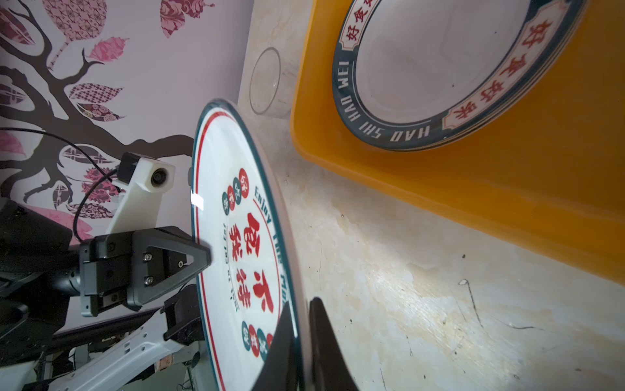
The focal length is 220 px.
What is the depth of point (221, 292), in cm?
19.4
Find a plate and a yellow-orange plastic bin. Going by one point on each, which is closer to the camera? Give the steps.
Plate: pixel (435, 64), depth: about 19.1 cm
Yellow-orange plastic bin: pixel (526, 181), depth: about 16.1 cm
Compare the depths: 16.1 < 19.1
Closer to the camera: yellow-orange plastic bin
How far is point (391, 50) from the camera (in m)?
0.223
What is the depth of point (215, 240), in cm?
19.6
